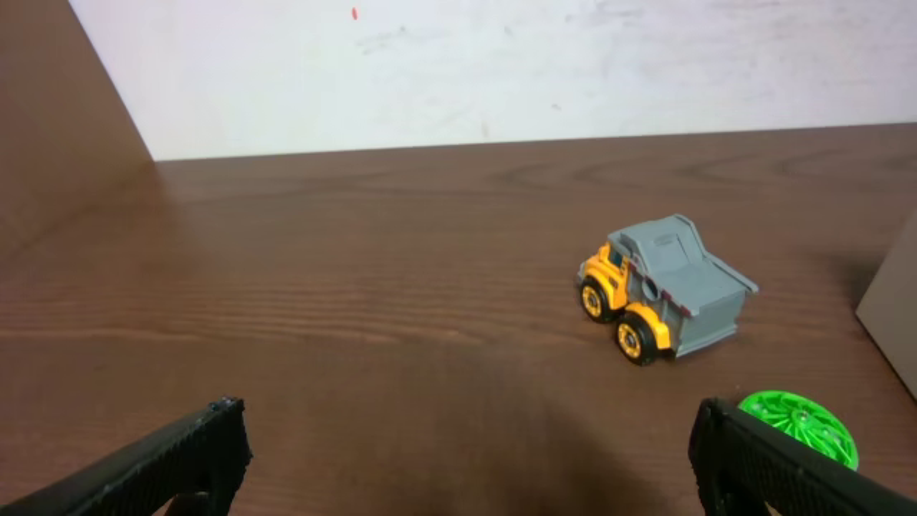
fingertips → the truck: 21 cm
